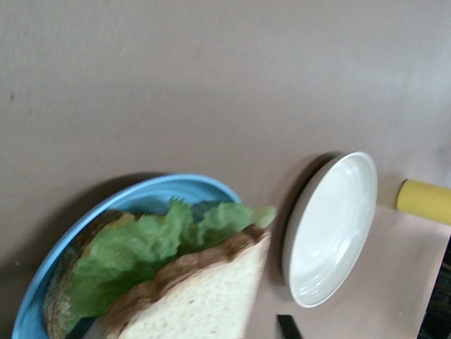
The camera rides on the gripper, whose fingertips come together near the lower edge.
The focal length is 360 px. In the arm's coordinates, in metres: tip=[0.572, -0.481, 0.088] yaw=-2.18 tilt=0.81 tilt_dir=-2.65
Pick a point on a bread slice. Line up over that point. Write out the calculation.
Bread slice: at (178, 321)
Where the gripper would land: (160, 304)
Offset right in the picture ≈ 0.010 m
Offset up in the picture ≈ -0.018 m
Picture right, in the arm's axes = (cos(yaw), sin(yaw)) = (cos(-2.18), sin(-2.18)) = (-0.572, -0.820)
Picture up, in the arm's axes = (-sin(yaw), cos(yaw)) = (0.820, -0.572)
Move = offset right × picture right + offset up × picture up = 0.010 × (-0.572, -0.820) + (-0.018) × (0.820, -0.572) = (-0.020, 0.002) m
Target = tip + move = (0.572, -0.481) + (-0.020, 0.002) = (0.552, -0.479) m
Distance to move = √((-0.020)² + 0.002²) = 0.02010 m
Lined up to begin with (within 0.02 m)? 0.02010 ≥ 0.02, so no
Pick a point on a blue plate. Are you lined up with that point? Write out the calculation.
Blue plate: at (146, 197)
Where the gripper would land: (160, 304)
Offset right in the picture ≈ 0.040 m, after correcting for the viewing angle (in raw pixels, the point is left of the landing spot)
Offset up in the picture ≈ 0.024 m
Picture right, in the arm's axes = (cos(yaw), sin(yaw)) = (cos(-2.18), sin(-2.18)) = (-0.572, -0.820)
Picture up, in the arm's axes = (-sin(yaw), cos(yaw)) = (0.820, -0.572)
Move = offset right × picture right + offset up × picture up = 0.040 × (-0.572, -0.820) + 0.024 × (0.820, -0.572) = (-0.003, -0.047) m
Target = tip + move = (0.572, -0.481) + (-0.003, -0.047) = (0.569, -0.528) m
Distance to move = √((-0.003)² + (-0.047)²) = 0.047 m
Lined up (within 0.02 m)? 0.047 ≥ 0.02, so no
